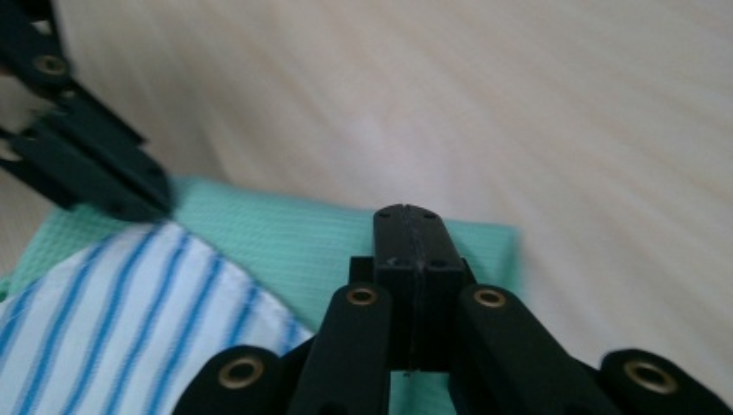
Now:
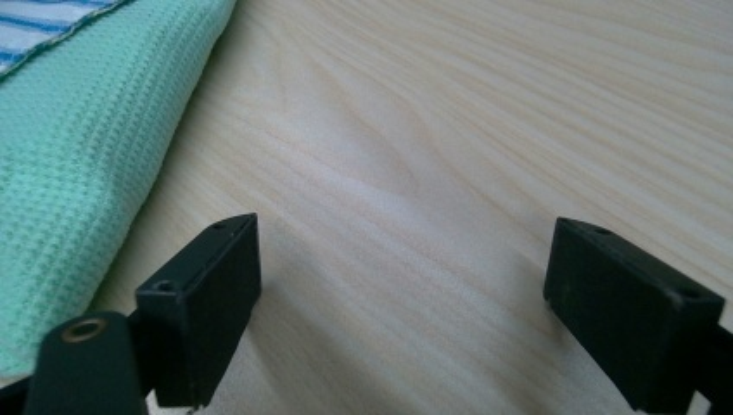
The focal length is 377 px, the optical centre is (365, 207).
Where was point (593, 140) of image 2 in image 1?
out of view
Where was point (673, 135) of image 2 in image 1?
out of view
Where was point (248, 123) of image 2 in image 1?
hidden
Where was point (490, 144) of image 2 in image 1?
[670, 306]
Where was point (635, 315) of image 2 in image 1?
on the gripper
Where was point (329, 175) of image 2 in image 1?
hidden
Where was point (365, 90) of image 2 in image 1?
[540, 217]
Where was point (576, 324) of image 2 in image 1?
on the gripper
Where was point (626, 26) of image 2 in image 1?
out of view
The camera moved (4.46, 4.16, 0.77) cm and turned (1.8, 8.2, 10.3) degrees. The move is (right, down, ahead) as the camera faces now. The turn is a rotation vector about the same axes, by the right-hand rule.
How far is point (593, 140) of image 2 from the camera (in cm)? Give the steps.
In image 1: out of view, so can't triangulate
Estimated depth ≈ 12.9 cm
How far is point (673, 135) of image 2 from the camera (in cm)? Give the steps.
In image 1: out of view, so can't triangulate
Estimated depth ≈ 13.0 cm
